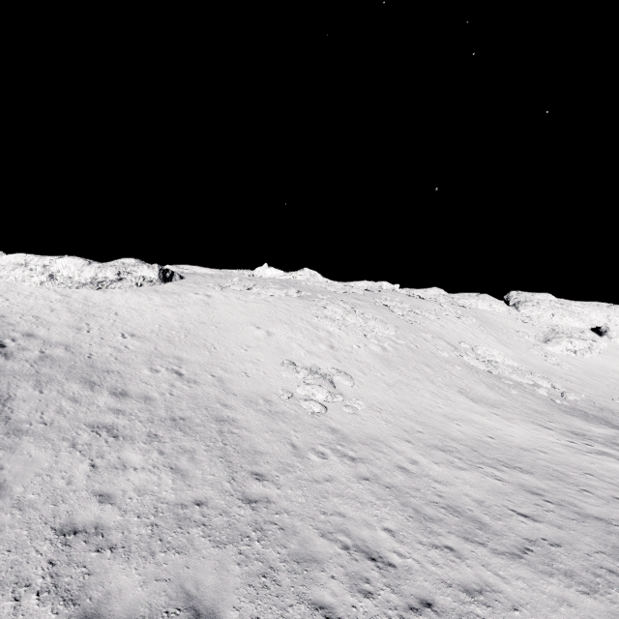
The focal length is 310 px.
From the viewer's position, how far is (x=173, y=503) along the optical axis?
26.4 feet

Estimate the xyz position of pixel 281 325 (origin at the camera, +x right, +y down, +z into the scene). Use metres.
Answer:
(-2.19, 1.27, 24.64)

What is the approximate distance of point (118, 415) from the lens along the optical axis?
36.5 feet

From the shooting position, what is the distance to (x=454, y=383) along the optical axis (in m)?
21.8

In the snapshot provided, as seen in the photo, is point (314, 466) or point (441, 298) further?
point (441, 298)

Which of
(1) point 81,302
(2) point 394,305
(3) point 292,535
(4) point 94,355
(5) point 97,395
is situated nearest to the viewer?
(3) point 292,535

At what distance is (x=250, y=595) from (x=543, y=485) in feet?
41.0

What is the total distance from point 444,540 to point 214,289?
2688cm

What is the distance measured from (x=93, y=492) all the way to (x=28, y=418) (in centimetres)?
416

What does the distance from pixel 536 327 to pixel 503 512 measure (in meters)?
50.2

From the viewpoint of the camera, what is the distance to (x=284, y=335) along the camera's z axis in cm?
2302

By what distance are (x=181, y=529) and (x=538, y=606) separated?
849cm

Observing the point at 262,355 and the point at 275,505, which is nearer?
the point at 275,505

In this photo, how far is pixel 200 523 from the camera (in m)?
7.65

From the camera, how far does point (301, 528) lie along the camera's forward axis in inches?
320

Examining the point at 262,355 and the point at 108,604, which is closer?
the point at 108,604

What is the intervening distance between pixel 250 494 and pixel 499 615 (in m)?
6.41

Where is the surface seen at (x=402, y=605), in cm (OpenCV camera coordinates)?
(198, 630, 657)

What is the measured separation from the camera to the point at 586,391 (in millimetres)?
30172

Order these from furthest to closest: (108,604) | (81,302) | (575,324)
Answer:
(575,324), (81,302), (108,604)

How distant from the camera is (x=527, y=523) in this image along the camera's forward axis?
32.8 ft

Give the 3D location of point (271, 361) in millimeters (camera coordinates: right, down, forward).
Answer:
(-2330, 3156, 18875)

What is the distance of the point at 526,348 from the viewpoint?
39.1m
